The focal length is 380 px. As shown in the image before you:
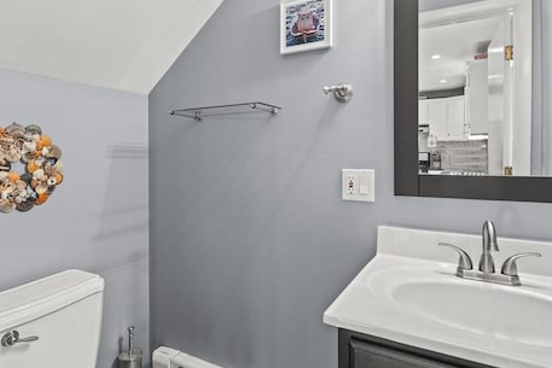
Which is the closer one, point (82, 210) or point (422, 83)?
point (422, 83)

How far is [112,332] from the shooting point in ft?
5.94

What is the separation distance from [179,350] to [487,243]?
1461 millimetres

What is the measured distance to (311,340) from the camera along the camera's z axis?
60.8 inches

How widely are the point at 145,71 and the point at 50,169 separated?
62 centimetres

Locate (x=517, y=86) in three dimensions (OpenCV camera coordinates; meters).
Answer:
(0.72, -0.30, 1.16)

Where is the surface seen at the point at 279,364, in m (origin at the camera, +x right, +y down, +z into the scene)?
(0.01, 0.73, 1.62)

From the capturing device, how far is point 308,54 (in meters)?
1.45

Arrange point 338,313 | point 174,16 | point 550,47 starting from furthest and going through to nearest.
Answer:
point 174,16, point 550,47, point 338,313

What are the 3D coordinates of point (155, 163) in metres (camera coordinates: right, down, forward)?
(-0.61, -0.11, 1.90)

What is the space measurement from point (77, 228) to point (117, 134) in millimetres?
459

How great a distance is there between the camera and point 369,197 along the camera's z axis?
137 centimetres

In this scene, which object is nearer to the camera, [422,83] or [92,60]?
[422,83]

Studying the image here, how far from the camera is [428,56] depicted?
125cm

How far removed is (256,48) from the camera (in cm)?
157

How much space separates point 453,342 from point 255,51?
1247 millimetres

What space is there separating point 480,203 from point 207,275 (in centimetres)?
116

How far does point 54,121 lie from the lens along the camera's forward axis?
1.49 metres

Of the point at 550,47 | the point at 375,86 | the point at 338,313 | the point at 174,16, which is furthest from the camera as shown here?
the point at 174,16

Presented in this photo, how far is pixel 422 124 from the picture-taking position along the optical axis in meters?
1.27

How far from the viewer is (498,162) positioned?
119 cm

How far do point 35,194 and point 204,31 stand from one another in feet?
3.24

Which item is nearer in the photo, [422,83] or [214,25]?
[422,83]
